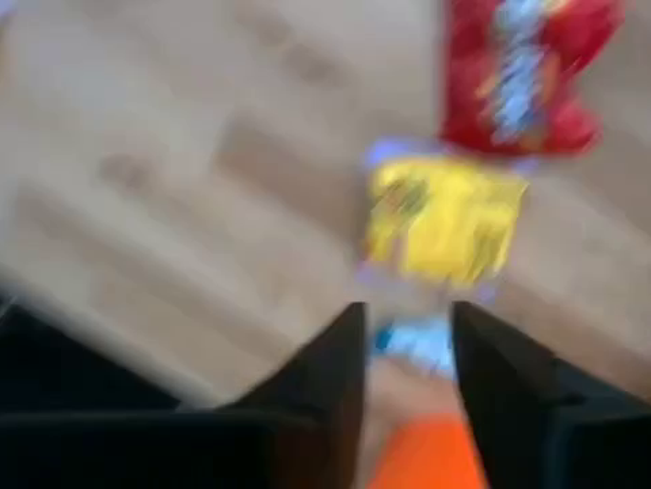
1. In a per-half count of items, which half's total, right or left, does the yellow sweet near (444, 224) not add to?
left
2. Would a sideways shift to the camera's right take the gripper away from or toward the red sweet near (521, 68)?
toward
